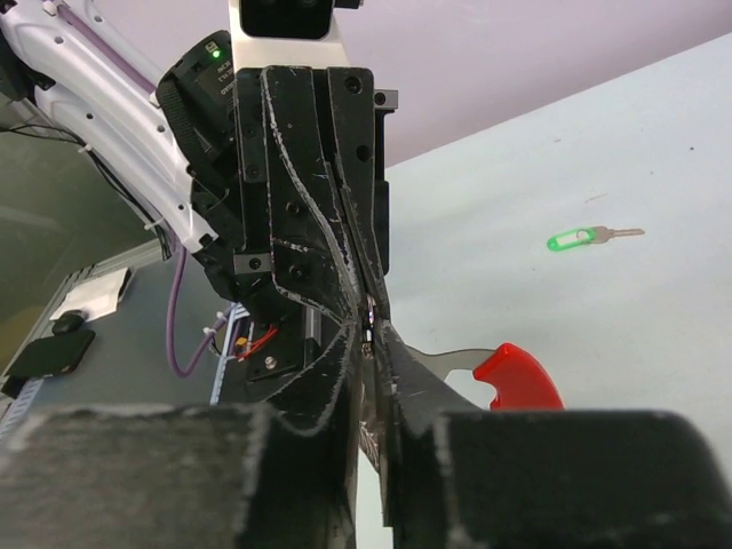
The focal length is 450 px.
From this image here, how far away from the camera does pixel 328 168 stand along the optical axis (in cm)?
18.8

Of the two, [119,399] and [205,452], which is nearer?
[205,452]

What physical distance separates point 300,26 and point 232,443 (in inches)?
8.83

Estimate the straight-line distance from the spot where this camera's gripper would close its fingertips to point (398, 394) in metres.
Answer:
0.066

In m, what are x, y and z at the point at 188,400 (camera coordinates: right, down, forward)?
(-0.218, 0.147, 0.530)

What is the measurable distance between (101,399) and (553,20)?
2.734ft

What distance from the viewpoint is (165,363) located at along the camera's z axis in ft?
1.956

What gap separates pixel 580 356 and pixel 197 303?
52.9 centimetres

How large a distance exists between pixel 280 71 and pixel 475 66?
588 mm

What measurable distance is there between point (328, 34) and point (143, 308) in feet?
2.062

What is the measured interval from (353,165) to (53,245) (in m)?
1.403

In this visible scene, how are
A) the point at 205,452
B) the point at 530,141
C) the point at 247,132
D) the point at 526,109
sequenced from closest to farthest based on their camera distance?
the point at 205,452, the point at 247,132, the point at 530,141, the point at 526,109

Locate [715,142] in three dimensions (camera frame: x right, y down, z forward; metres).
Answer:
(0.390, -0.153, 0.501)

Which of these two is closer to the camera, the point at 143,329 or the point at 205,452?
the point at 205,452

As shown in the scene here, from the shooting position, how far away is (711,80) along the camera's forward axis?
22.78 inches

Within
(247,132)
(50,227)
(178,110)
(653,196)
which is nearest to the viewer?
(247,132)

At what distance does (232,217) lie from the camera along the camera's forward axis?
0.337 metres

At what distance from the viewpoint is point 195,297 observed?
685 millimetres

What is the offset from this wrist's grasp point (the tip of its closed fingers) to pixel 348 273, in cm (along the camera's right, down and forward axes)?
(-0.7, -1.8, 1.2)

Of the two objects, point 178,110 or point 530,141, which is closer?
point 178,110

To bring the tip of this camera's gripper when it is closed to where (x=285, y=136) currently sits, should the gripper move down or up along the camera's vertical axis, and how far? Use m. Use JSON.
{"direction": "up", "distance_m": 0.076}

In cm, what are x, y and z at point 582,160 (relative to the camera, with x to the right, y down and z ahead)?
(27.0, -14.9, 56.6)

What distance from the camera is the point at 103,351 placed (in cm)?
67.0

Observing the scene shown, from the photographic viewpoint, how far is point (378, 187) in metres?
0.229

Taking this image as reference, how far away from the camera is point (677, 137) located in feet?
1.740

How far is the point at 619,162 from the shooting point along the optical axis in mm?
540

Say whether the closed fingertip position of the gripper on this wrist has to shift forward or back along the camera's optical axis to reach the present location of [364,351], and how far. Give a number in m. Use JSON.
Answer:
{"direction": "back", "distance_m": 0.032}
